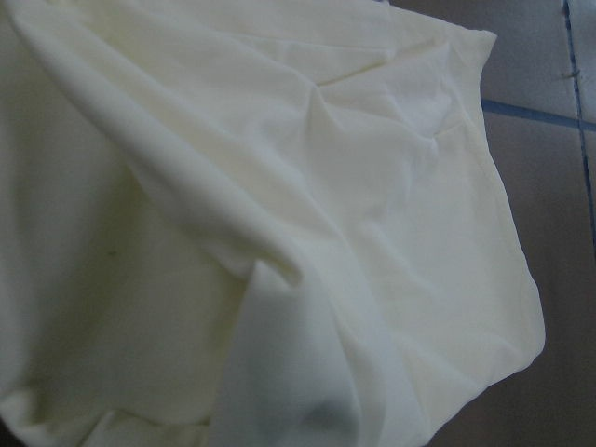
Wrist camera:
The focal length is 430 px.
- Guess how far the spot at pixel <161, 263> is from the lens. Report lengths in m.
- roughly 0.172 m
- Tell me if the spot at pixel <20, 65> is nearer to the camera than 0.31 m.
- yes
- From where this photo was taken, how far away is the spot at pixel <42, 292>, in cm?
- roughly 14.7 cm
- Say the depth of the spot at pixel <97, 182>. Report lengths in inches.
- roughly 6.3 in
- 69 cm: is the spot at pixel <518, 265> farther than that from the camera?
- no
